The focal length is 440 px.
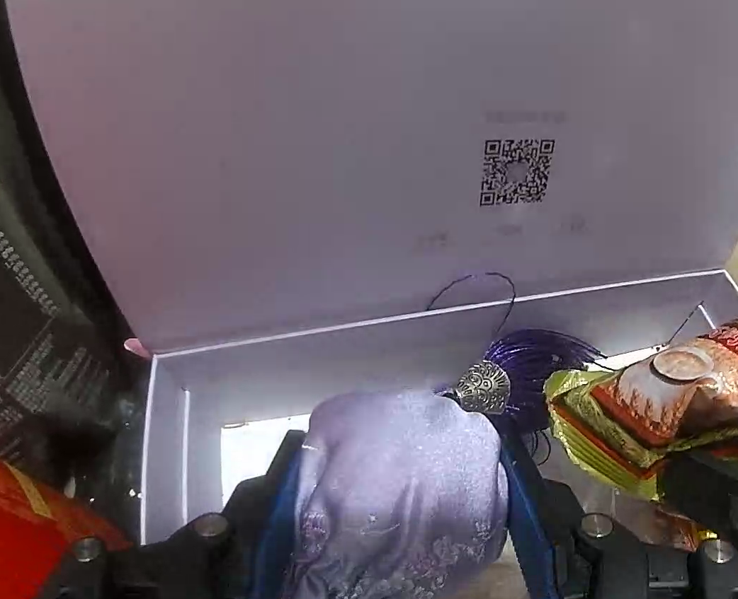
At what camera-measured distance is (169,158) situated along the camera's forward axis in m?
0.09

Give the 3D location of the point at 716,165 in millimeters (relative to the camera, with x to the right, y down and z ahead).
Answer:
(110, -46, 102)

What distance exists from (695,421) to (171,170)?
0.13 metres

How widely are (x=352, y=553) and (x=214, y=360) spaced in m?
0.08

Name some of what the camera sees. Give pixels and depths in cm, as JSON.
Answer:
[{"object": "open lilac box", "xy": [168, 417], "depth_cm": 12.3}, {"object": "lilac embroidered pouch", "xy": [401, 509], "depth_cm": 8.4}, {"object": "QR code", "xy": [516, 171], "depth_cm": 10.1}, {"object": "cereal packet", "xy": [713, 399], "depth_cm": 7.1}]

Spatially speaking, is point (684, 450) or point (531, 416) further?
point (531, 416)

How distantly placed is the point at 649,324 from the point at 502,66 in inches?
5.13

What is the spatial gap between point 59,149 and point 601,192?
14.0 centimetres

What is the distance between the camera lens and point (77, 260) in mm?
124

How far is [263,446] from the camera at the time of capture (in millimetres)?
161

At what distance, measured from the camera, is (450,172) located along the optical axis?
0.327 feet

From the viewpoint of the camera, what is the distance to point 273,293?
11.8cm

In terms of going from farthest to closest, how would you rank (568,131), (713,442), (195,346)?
(195,346)
(568,131)
(713,442)

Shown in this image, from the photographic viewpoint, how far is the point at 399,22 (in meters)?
0.07

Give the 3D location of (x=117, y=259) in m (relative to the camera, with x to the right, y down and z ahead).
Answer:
(-0.067, -0.012, 0.101)

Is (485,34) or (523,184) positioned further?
(523,184)

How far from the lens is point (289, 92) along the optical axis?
8.1 cm

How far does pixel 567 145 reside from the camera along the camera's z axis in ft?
0.32
